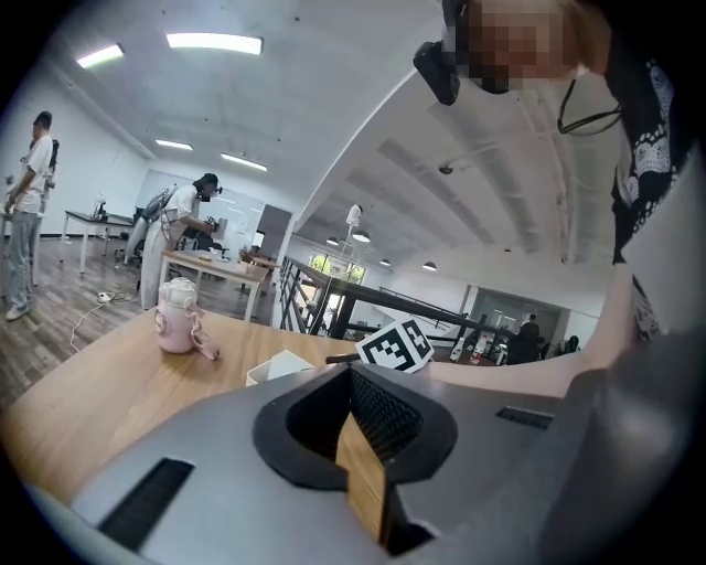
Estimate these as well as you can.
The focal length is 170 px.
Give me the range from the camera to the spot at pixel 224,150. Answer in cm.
346.6
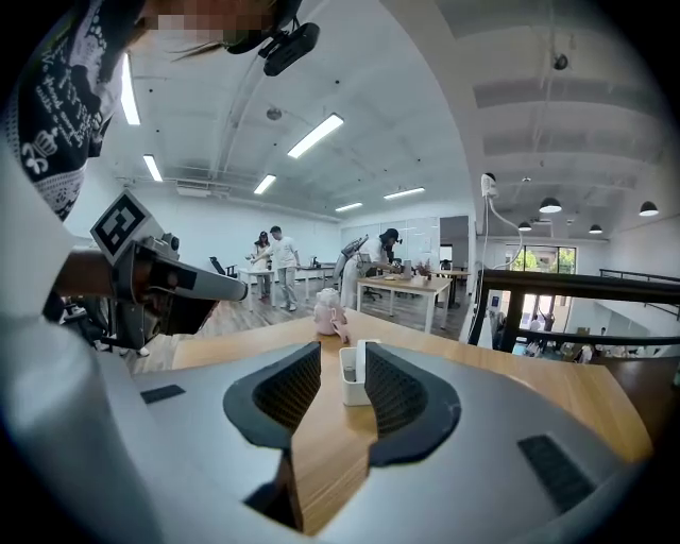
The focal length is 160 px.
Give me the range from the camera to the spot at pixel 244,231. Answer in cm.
479.0
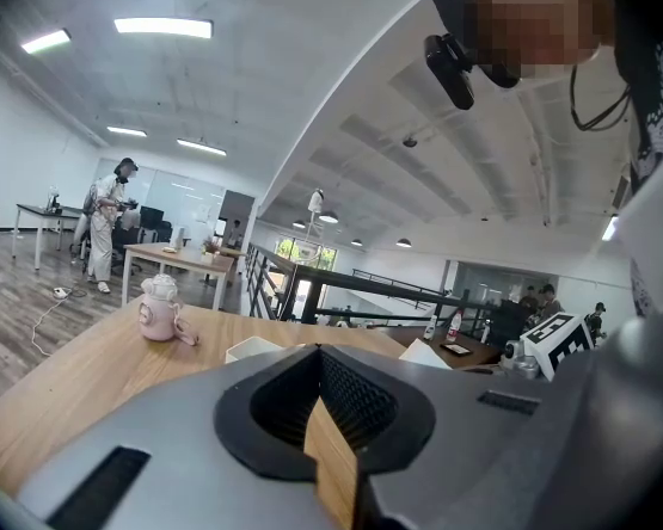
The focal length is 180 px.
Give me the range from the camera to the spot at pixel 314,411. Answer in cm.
33.6
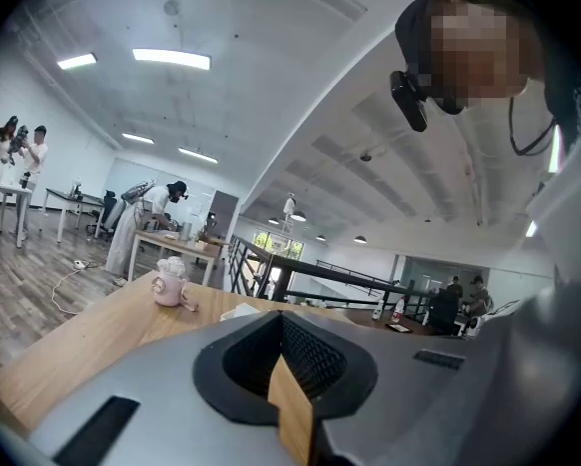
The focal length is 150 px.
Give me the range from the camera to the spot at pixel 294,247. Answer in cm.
595.7
